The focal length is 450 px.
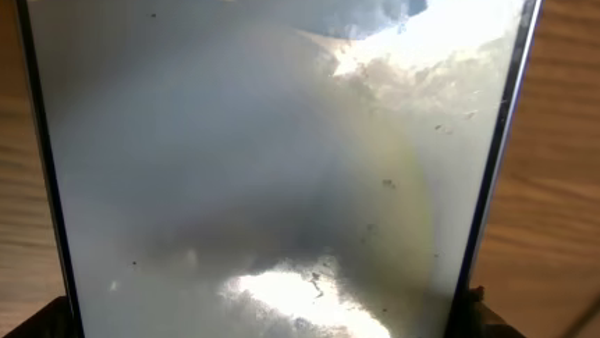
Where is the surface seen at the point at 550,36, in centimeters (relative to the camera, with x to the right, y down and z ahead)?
(10.9, -5.8, 21.0)

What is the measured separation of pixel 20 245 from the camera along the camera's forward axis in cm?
15.2

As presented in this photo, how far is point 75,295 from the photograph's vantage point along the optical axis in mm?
77

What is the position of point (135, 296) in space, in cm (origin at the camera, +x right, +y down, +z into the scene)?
(-3.0, 2.3, 7.9)

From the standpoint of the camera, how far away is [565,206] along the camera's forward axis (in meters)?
0.274

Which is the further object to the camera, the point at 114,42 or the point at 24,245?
the point at 24,245

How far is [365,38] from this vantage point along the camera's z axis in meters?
0.067

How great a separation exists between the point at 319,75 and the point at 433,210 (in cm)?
3.2

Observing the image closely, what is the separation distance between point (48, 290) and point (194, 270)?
0.119 meters

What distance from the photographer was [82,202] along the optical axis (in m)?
0.071

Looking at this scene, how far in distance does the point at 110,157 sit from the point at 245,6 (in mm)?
32

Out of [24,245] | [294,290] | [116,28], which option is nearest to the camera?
[116,28]

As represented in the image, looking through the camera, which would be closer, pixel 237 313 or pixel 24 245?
pixel 237 313

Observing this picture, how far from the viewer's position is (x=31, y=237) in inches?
6.00

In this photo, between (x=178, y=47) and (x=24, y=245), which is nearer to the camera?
(x=178, y=47)

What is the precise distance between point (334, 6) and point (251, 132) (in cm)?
2.2

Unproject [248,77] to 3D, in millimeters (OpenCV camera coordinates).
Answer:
(-8, -14, 68)

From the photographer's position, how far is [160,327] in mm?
83

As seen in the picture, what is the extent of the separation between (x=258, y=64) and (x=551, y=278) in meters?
0.302

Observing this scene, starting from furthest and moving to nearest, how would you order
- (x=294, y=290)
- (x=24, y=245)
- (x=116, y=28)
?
1. (x=24, y=245)
2. (x=294, y=290)
3. (x=116, y=28)

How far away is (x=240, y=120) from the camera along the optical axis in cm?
7.0

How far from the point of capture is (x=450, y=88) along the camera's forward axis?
0.239 ft

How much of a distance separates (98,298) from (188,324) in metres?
0.017
